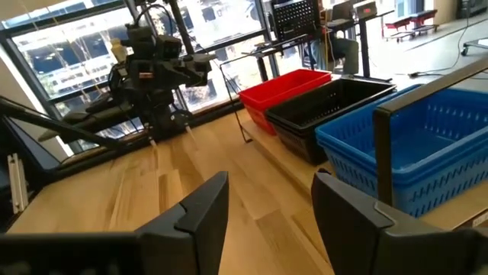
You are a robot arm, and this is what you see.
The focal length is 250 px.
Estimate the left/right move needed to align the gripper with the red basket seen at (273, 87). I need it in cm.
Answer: 4.2 centimeters right
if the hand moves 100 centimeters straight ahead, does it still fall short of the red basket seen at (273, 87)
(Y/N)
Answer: N
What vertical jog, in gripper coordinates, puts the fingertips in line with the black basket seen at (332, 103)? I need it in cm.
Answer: 3.8 centimeters down
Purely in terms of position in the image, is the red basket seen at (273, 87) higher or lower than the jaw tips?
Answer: higher
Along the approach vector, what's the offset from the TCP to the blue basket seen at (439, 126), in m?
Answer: 0.200 meters
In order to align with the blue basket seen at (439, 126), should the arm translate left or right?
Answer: right
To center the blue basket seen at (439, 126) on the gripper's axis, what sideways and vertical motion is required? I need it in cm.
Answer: 22.9 centimeters right; 3.8 centimeters down
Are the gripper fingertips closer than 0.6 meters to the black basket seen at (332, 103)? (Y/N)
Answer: Y
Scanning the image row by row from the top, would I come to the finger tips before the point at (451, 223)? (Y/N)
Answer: Y
